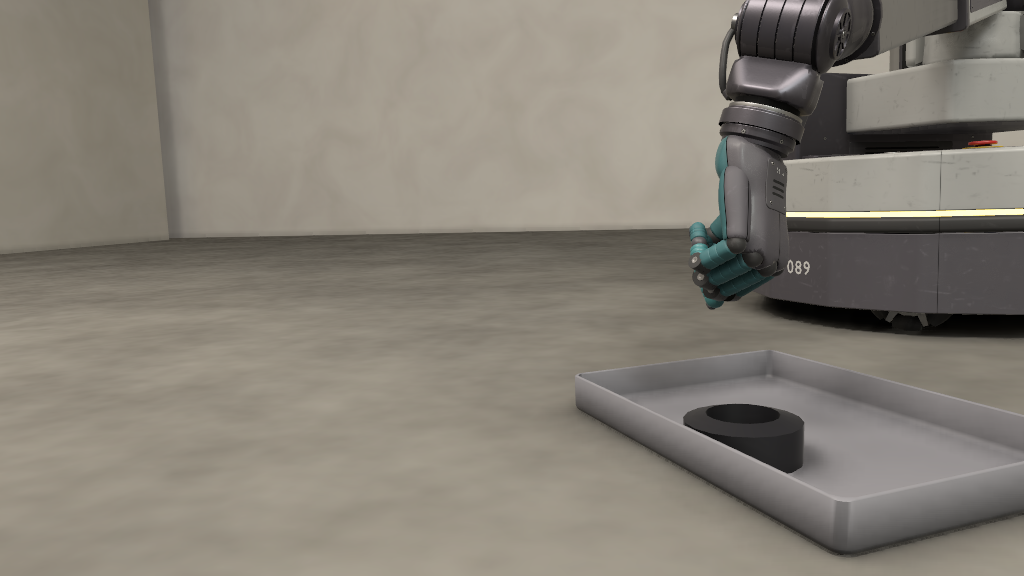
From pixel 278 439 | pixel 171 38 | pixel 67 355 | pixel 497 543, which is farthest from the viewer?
pixel 171 38

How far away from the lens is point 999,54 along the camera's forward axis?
3.776 ft

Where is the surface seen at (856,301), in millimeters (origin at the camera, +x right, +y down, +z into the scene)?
(486, 19, 1105)

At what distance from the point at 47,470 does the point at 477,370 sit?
467 mm

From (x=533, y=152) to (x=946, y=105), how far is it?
3.311 metres

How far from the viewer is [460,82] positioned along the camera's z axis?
4.469 m

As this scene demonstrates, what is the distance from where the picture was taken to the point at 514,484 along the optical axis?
0.581 meters

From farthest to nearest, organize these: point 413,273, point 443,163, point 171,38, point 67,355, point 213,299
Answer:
point 171,38, point 443,163, point 413,273, point 213,299, point 67,355

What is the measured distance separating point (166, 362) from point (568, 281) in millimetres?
1016

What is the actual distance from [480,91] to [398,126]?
561mm

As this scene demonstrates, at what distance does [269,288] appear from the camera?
6.494ft

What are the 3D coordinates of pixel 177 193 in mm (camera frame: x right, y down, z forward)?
(-2270, -641, 5316)

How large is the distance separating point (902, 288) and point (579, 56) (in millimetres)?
3383

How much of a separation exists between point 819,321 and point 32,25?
4.543 metres

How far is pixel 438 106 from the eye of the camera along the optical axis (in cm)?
453.7

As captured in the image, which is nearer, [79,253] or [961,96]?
[961,96]

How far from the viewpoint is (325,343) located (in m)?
1.186

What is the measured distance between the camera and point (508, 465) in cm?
62.2

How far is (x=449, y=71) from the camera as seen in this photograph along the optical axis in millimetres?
4485

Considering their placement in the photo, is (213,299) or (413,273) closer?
(213,299)

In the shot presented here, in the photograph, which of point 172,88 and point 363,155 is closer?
point 363,155

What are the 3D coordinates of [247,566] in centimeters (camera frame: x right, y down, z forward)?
(-15.7, 16.6, 46.6)

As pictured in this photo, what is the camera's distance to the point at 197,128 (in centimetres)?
518.6
